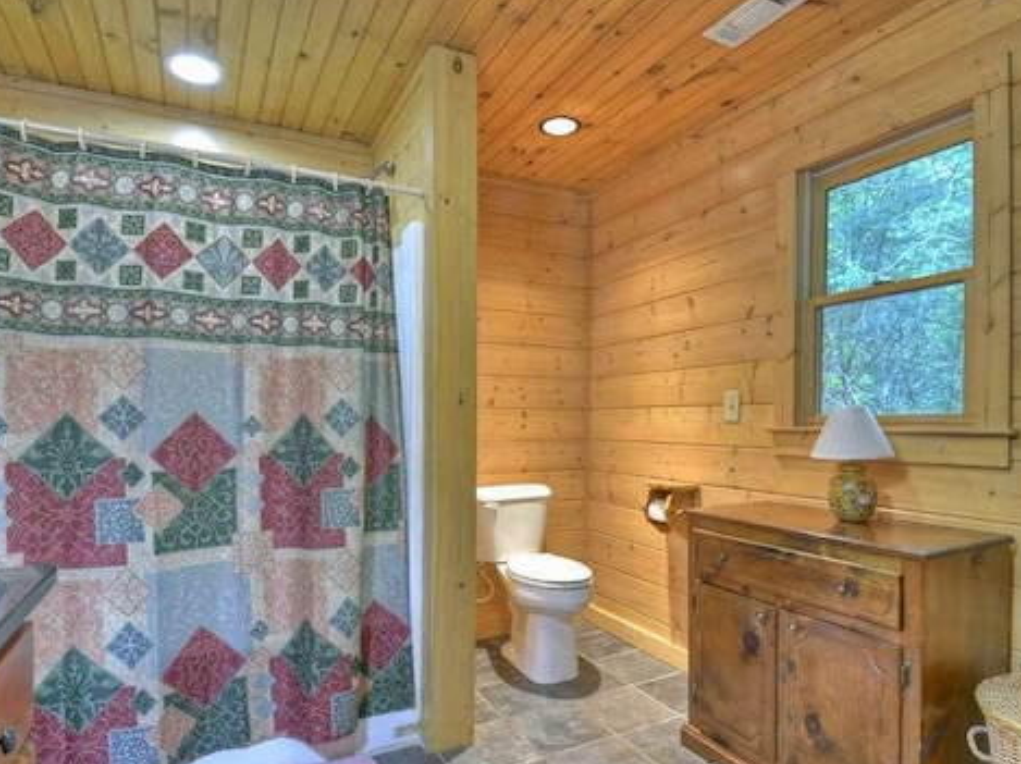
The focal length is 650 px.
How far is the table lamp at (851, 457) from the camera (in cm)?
195.3
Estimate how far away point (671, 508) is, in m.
2.921
